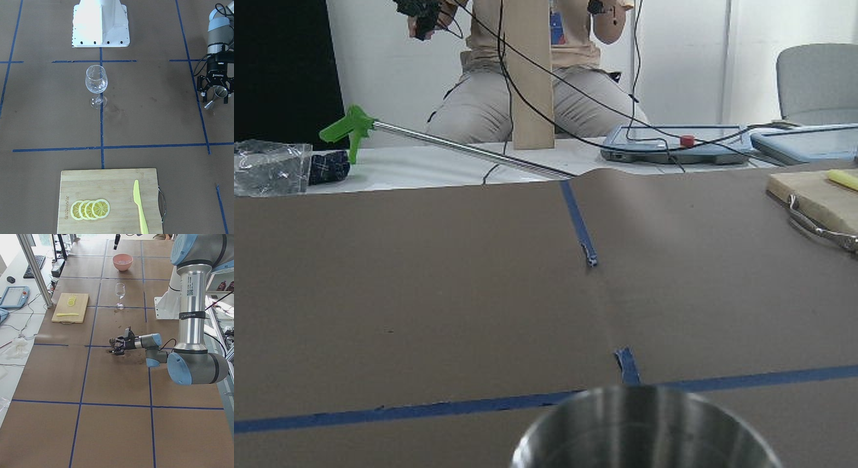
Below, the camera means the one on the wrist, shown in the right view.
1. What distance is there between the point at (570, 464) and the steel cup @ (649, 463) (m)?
approx. 0.025 m
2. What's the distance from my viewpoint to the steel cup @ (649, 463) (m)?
approx. 0.167 m
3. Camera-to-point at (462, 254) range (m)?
approx. 0.477 m
